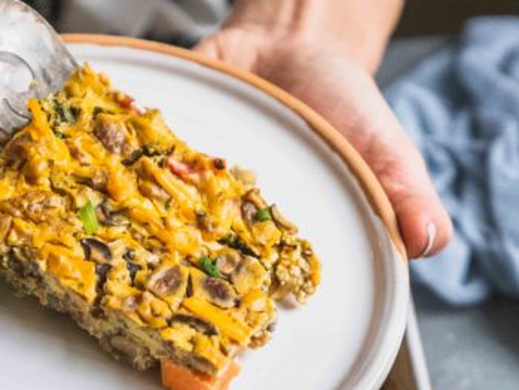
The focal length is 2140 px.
Where along the depth axis is the plate with tan rim seen at column 52, row 369, counting from the camera?
around 641 mm
What's the distance from my viewpoint to point column 153, row 328?
around 624 mm
Tell me the distance between the camera and the casserole slice seen at column 136, row 237.
around 652 mm
Find the difference in distance from the camera, point column 198, row 11 versus point column 381, row 332.
around 280 mm
Report the depth value at point column 298, row 280.
around 646 mm
